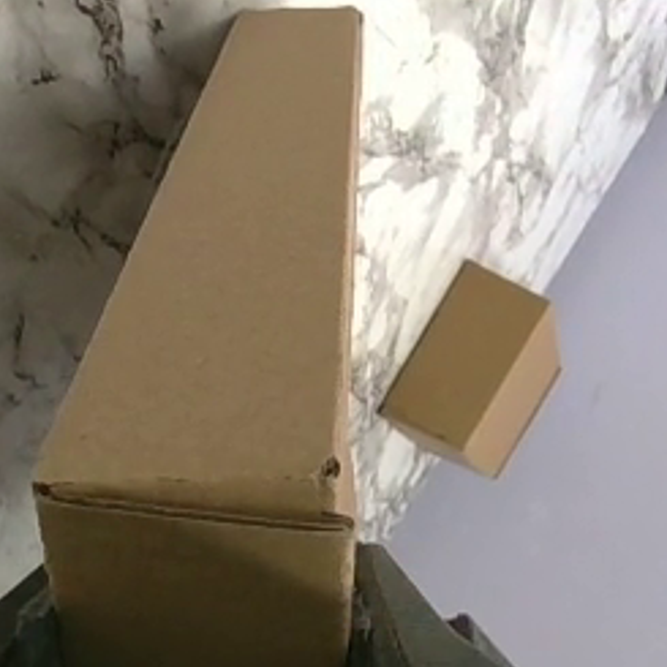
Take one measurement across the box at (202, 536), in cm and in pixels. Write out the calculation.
True span ~ 3.2 cm
Opposite edges: (42, 536), (355, 536)
Span in the image = 355 - 42 = 313 px
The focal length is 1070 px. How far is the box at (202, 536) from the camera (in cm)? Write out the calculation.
Distance = focal length * true span / span in the image = 1070 * 3.2 / 313 = 10.9 cm
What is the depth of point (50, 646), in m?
0.11
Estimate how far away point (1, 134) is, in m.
0.22
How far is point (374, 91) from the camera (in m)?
0.36
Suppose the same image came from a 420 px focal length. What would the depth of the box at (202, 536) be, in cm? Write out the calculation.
Distance = focal length * true span / span in the image = 420 * 3.2 / 313 = 4.3 cm
